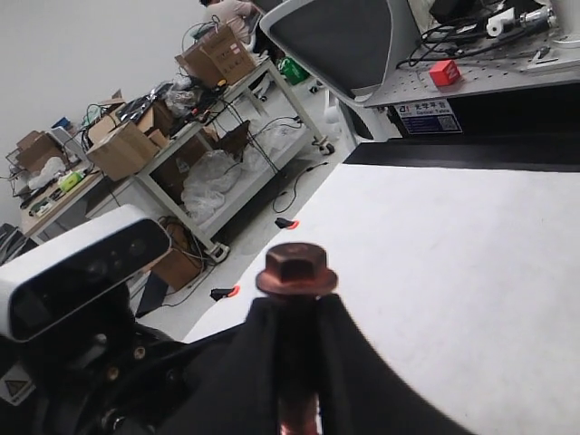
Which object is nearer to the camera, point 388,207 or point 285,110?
point 388,207

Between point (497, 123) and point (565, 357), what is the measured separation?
1.277 ft

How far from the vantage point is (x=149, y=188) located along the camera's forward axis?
2463 millimetres

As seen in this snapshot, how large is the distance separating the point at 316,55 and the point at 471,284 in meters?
1.04

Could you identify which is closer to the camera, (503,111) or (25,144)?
(503,111)

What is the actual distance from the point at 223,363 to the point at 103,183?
119.43 inches

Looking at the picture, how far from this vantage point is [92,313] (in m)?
0.22

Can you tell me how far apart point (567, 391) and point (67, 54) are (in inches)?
162.00

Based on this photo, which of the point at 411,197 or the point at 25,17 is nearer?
the point at 411,197

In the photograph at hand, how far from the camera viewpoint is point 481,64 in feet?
2.28

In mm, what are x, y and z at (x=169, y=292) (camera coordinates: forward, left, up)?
(2662, 742, -560)

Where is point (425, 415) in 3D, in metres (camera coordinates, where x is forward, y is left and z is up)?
(0.069, -0.020, -0.033)

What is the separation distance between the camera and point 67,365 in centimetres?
21.6

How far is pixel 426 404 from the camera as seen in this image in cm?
7.3

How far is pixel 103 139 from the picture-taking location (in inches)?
97.71

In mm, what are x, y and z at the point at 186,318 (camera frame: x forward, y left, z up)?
(2312, 555, -622)

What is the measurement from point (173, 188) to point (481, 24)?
2408 mm

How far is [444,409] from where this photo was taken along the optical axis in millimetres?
400

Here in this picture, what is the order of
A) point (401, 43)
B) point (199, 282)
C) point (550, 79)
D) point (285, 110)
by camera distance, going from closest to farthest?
point (550, 79)
point (401, 43)
point (199, 282)
point (285, 110)

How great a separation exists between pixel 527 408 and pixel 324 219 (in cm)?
44.0

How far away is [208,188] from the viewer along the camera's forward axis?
109.41 inches

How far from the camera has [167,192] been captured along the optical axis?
2.82 meters

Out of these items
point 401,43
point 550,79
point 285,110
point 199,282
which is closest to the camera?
point 550,79
